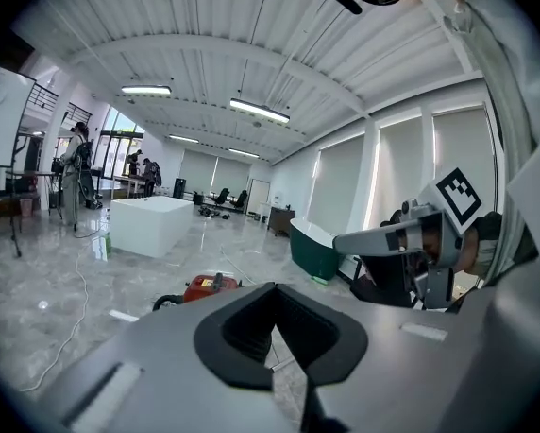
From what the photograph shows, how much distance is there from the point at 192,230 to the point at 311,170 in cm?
329.5

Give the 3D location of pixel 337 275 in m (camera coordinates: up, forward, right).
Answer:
(-0.966, 2.081, 1.093)

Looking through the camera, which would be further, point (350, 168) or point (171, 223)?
point (350, 168)

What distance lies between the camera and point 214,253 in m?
1.99

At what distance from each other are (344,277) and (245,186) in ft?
16.20

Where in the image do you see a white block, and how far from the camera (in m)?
[148, 222], 1.324 m

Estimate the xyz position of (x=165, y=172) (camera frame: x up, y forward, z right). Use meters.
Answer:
(1.785, 4.948, -4.286)

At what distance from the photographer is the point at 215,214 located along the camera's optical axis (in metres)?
4.85

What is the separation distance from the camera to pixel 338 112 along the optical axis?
2277 mm

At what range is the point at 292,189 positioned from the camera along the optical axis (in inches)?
181.36

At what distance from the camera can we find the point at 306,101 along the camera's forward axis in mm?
2221

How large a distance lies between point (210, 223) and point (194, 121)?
335.6cm

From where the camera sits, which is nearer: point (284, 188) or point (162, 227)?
point (162, 227)

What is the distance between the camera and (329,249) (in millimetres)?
1738

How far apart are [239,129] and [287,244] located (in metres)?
3.83

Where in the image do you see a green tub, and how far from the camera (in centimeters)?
[313, 250], 192.1 centimeters

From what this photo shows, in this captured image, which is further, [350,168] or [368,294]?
[350,168]

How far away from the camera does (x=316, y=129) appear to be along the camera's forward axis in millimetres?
3111

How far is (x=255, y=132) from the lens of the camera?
4.20m
